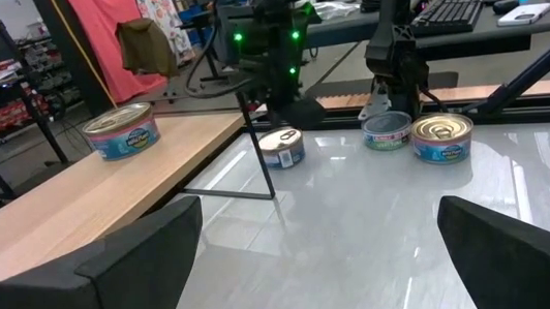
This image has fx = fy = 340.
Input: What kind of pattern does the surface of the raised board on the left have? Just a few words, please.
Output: Light wood grain
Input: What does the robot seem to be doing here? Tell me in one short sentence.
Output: It seems to be picking up or moving cans between the table and the raised board.
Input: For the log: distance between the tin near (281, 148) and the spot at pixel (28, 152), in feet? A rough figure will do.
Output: About 14 feet
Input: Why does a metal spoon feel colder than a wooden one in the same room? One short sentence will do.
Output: Metal conducts heat away from your hand faster than wood does.
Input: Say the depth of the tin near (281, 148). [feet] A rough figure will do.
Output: About 2 feet
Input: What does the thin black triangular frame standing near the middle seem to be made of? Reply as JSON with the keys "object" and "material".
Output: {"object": "thin black triangular frame", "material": "metal"}
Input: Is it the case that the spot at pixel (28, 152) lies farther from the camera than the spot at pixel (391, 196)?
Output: Yes
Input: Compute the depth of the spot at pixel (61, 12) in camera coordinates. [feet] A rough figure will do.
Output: About 14 feet
